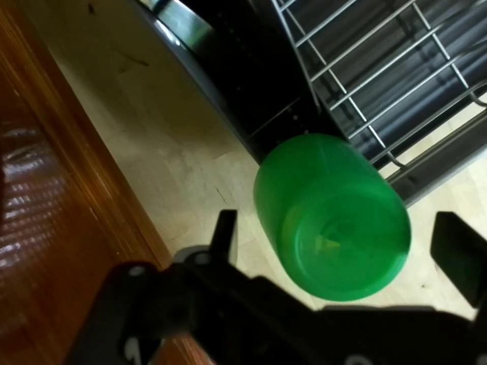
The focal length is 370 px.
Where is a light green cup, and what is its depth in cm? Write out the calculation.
Pixel: (331, 211)
Opposite edges: (280, 259), (379, 175)
Size in pixels = sqrt((379 - 280)^2 + (259 - 175)^2) = 130 px
True size: about 5.6 cm
Depth = focal length * true size / size in pixels = 370 * 5.6 / 130 = 15.9 cm
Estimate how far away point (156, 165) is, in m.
0.39
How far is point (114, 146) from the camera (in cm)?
38.8
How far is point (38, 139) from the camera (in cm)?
23.0
